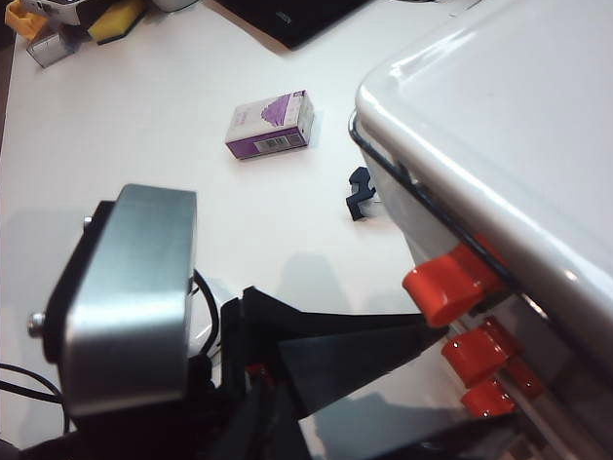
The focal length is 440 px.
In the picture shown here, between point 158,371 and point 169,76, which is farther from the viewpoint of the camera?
point 169,76

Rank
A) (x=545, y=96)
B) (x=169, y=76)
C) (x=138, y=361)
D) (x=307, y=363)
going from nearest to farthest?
(x=138, y=361), (x=545, y=96), (x=307, y=363), (x=169, y=76)

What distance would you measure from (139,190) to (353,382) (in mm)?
121

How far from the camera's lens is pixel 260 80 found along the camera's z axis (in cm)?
51.9

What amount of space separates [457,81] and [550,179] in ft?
0.155

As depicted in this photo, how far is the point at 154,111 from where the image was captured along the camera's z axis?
0.572 meters

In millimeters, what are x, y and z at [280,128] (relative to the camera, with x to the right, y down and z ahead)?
(-23, -89, 388)

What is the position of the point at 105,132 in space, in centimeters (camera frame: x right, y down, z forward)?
(-26.4, -12.9, 58.9)

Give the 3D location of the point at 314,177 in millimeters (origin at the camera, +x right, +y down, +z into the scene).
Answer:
(7, -44, 374)

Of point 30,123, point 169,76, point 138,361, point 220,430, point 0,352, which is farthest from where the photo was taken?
point 30,123

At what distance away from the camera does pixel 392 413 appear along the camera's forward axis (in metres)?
0.232

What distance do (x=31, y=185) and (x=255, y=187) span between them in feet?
1.142

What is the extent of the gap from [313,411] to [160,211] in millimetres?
127

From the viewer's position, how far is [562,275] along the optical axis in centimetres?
8.8

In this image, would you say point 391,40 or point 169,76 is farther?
point 169,76

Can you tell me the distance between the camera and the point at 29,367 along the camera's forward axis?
357mm

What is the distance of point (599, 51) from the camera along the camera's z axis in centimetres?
11.7

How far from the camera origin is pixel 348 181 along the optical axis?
0.355 meters

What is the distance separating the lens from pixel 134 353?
3.61 inches

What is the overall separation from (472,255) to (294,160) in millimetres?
295

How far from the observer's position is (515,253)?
99 mm

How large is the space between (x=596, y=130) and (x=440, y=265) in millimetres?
49

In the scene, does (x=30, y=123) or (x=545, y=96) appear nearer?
(x=545, y=96)
